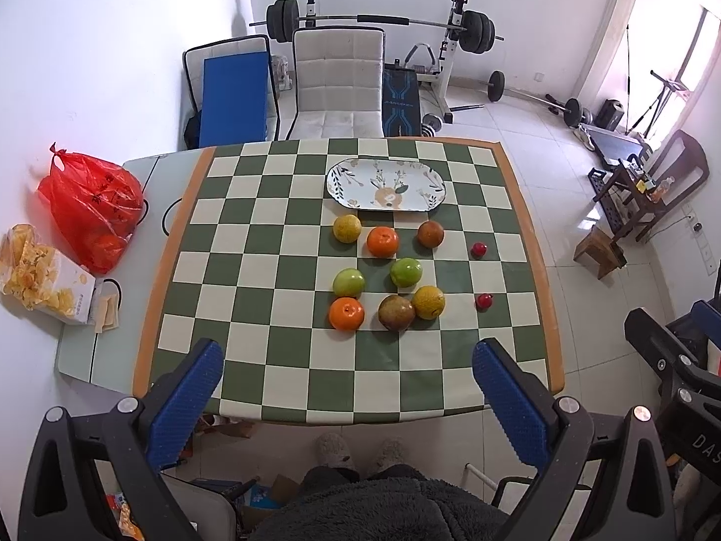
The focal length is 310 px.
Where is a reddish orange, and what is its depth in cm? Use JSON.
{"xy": [345, 313], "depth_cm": 51.1}
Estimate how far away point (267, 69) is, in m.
1.06
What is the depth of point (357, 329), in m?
0.54
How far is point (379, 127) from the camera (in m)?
1.26
